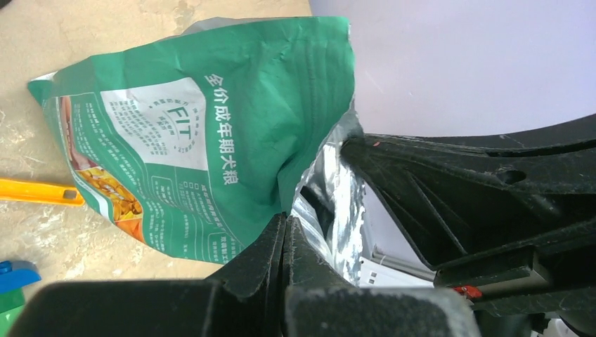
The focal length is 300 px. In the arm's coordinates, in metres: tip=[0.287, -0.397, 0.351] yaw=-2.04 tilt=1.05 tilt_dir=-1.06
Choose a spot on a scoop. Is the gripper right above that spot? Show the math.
Scoop: pixel (25, 191)
Spot straight below the gripper: (233, 209)
Offset right in the image: about -0.081 m
Offset up in the image: about -0.006 m (measured parallel to the ground, though from here the point appears above the landing spot)
Image right, in the arm's axes = (cos(yaw), sin(yaw)) = (cos(-2.04), sin(-2.04)) = (-0.452, -0.892)
Image up, in the arm's axes = (-sin(yaw), cos(yaw)) = (0.892, -0.452)
Move = offset right * image right + offset up * image up = -0.081 * (-0.452, -0.892) + (-0.006) * (0.892, -0.452) = (0.031, 0.075) m
Target = tip + move = (0.287, -0.397) + (0.031, 0.075) = (0.318, -0.322) m
Length of the move = sqrt(0.031^2 + 0.075^2) = 0.081 m
Lined up (within 0.02 m)? 0.081 >= 0.02, so no
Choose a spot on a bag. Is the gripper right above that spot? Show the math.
Bag: pixel (191, 119)
Spot straight below the gripper: (233, 209)
Offset right in the image: about -0.022 m
Offset up in the image: about 0.053 m
Image right, in the arm's axes = (cos(yaw), sin(yaw)) = (cos(-2.04), sin(-2.04)) = (-0.452, -0.892)
Image up, in the arm's axes = (-sin(yaw), cos(yaw)) = (0.892, -0.452)
Move = offset right * image right + offset up * image up = -0.022 * (-0.452, -0.892) + 0.053 * (0.892, -0.452) = (0.057, -0.004) m
Target = tip + move = (0.287, -0.397) + (0.057, -0.004) = (0.344, -0.401) m
Length of the move = sqrt(0.057^2 + (-0.004)^2) = 0.057 m
Lined up (within 0.02 m)? 0.057 >= 0.02, so no
